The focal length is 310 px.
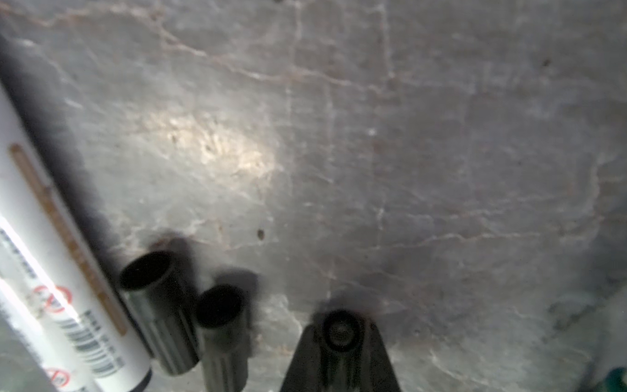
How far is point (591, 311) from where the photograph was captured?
0.082 meters

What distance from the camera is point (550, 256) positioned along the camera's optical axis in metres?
0.075

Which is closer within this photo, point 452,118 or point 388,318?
point 452,118

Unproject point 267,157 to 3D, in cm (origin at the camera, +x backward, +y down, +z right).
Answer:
(-7.2, -0.9, -1.0)

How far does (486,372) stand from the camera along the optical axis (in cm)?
10.1

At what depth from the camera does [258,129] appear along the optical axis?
0.069 meters

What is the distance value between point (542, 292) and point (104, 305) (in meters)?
0.121

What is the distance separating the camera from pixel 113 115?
72 millimetres

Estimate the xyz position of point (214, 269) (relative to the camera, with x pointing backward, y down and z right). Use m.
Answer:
(-0.093, 0.019, -0.028)

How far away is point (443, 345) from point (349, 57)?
86 millimetres

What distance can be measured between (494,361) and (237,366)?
0.079 metres

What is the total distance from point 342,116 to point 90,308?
0.084 metres

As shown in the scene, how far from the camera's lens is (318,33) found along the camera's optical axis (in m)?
0.057

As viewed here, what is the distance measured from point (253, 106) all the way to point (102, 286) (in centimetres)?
6.8

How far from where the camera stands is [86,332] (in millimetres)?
93

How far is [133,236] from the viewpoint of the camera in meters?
0.091

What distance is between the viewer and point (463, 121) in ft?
0.201

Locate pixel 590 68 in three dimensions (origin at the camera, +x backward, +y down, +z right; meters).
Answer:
(-0.053, -0.023, 0.053)

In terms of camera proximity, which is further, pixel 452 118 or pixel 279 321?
pixel 279 321

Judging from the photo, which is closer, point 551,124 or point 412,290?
point 551,124

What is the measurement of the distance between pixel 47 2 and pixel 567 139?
0.108m
